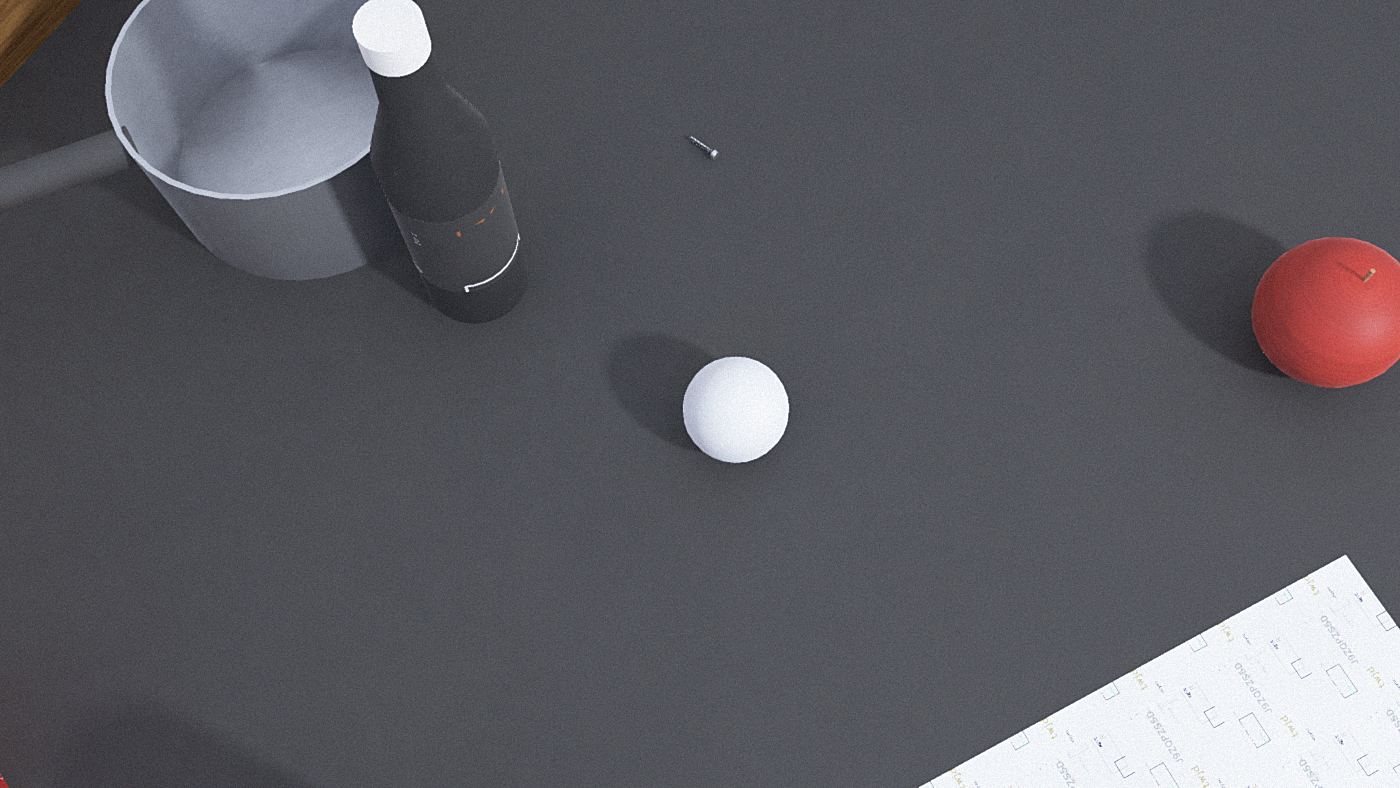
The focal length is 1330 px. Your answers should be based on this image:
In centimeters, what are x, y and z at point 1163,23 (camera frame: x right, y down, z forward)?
(29.4, -23.5, 84.4)

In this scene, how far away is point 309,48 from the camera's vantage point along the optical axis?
837 millimetres

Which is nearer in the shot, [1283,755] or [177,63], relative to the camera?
[1283,755]

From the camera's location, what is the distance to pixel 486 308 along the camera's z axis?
753 mm

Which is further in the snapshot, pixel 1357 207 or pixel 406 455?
pixel 1357 207

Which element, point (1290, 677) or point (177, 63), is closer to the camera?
point (1290, 677)

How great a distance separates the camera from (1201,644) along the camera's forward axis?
691 mm

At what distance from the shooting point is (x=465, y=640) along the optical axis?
0.696 metres

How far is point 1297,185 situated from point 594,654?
49.9 centimetres

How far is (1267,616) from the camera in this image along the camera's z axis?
696mm

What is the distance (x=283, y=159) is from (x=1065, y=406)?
0.485 metres

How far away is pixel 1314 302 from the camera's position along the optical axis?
0.691 meters

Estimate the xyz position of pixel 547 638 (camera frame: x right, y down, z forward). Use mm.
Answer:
(-80, 128, 696)

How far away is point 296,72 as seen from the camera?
83.2 centimetres

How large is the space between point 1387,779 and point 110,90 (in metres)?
0.753

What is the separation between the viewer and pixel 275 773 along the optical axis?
671mm

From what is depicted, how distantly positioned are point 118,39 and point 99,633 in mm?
322

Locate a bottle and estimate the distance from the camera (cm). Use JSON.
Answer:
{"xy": [439, 171], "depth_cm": 63.0}

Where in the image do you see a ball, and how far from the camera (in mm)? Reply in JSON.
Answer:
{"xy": [735, 409], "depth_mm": 686}
